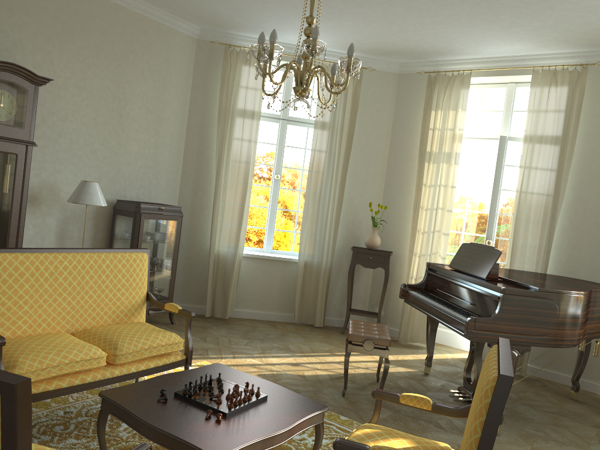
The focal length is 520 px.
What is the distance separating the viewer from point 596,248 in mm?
5542

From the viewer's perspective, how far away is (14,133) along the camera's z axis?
447 cm

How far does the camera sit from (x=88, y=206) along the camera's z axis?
565cm

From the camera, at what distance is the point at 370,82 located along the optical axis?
6933mm

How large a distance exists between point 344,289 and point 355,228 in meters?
0.84

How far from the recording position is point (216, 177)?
6484 millimetres

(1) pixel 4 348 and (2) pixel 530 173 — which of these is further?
(2) pixel 530 173

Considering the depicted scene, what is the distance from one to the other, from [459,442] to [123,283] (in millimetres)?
2740

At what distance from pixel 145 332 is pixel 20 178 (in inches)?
80.7

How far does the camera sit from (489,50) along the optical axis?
595cm

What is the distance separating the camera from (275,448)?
3.36 meters

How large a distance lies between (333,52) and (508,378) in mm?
5647

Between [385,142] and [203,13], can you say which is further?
[385,142]

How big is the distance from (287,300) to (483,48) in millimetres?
3900

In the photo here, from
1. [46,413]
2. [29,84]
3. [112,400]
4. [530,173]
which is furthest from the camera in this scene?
[530,173]

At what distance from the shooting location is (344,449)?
2.01 metres

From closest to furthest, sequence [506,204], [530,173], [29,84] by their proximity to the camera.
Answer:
[29,84] → [530,173] → [506,204]

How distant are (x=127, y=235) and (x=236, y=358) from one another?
1.80m

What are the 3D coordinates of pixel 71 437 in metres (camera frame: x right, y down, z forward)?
(-1.39, 1.29, 3.17)

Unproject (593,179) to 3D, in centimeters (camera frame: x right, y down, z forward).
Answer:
(315, -49, 559)

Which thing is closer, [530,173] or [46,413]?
[46,413]

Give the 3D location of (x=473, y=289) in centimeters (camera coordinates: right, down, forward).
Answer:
(146, 54, 436)

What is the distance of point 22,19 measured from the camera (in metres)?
4.87
